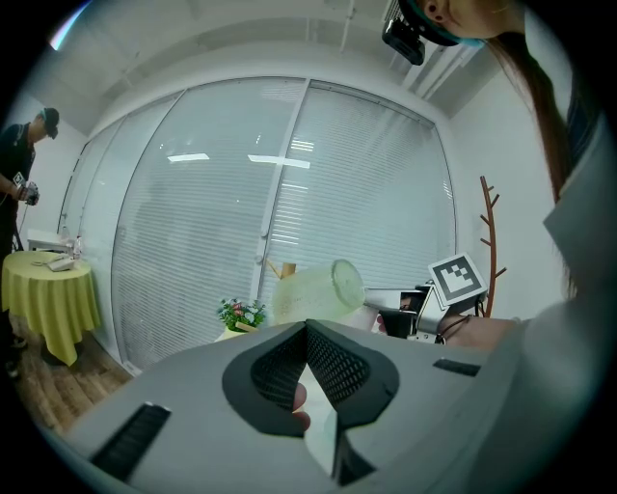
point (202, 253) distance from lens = 0.561 m.
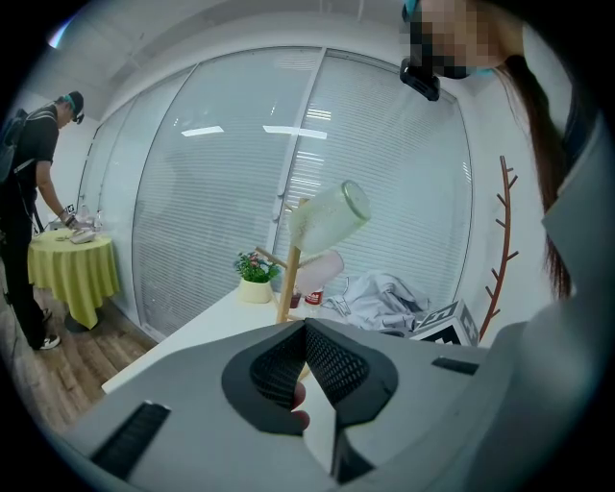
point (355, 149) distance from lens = 0.593 m.
